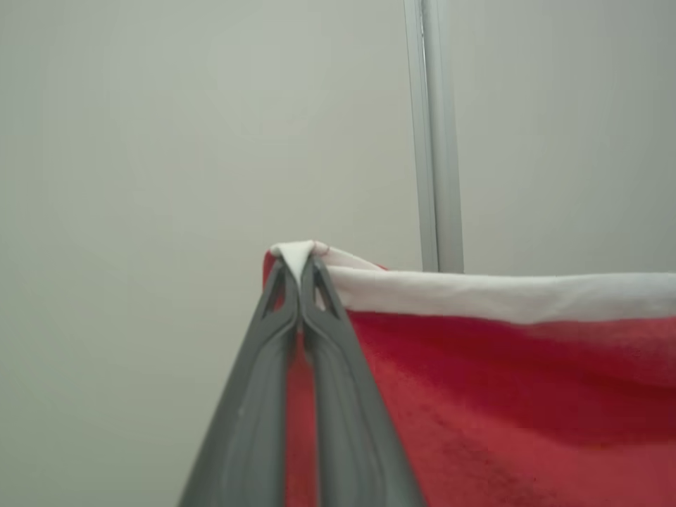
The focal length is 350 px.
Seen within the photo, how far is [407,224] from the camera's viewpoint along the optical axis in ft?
1.603

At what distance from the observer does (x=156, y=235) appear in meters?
0.406

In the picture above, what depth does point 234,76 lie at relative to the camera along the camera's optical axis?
0.416m

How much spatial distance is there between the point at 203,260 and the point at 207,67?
0.785ft

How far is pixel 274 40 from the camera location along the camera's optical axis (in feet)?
1.397

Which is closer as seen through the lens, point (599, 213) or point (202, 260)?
point (202, 260)

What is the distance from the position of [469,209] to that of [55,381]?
1.897ft

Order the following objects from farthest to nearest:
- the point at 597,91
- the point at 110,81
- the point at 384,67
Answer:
the point at 597,91 → the point at 384,67 → the point at 110,81

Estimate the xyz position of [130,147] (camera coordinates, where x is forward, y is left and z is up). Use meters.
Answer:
(0.387, 0.247, 0.127)

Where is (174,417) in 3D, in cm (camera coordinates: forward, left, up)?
(42.1, 20.4, -20.6)

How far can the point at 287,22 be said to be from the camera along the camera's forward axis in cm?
42.9

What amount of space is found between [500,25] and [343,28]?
226mm

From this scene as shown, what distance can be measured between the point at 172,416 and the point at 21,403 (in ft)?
0.576

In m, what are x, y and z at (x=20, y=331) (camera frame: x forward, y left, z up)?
(0.367, 0.371, -0.092)

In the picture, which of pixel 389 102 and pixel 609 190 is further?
pixel 609 190

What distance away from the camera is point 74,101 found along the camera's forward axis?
364 millimetres

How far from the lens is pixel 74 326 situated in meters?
0.385

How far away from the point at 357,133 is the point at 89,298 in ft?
1.298

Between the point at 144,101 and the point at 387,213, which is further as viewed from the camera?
the point at 387,213

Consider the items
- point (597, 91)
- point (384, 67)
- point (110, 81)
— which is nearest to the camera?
point (110, 81)

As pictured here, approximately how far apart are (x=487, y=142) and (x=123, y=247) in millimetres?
505

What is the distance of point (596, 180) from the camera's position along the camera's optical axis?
0.539 metres

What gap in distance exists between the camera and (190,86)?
1.318ft
